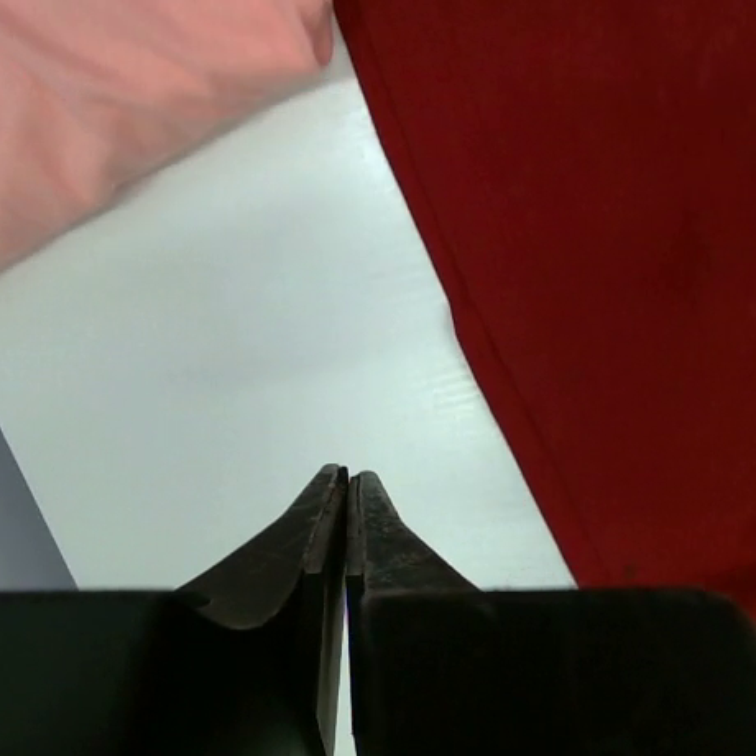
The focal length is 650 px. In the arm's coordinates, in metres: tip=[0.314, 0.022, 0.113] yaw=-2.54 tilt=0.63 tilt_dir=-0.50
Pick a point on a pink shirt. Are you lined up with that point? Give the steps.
Pink shirt: pixel (40, 114)
Where the gripper would land if lowered straight down: (441, 362)
Gap right in the picture ≈ -0.127 m
Gap up in the picture ≈ 0.086 m
Picture right, in the arm's axes = (cos(yaw), sin(yaw)) = (cos(-2.54), sin(-2.54)) = (-0.824, -0.566)
Picture up, in the arm's axes = (-sin(yaw), cos(yaw)) = (0.566, -0.824)
Move = gap right · picture right + gap up · picture up = -0.127 · (-0.824, -0.566) + 0.086 · (0.566, -0.824) = (0.153, 0.001) m
Target = tip + move = (0.314, 0.022) + (0.153, 0.001) = (0.467, 0.023) m
Length of the move = √(0.153² + 0.001²) = 0.153 m
Lined up (within 0.02 m)? 0.153 ≥ 0.02, so no
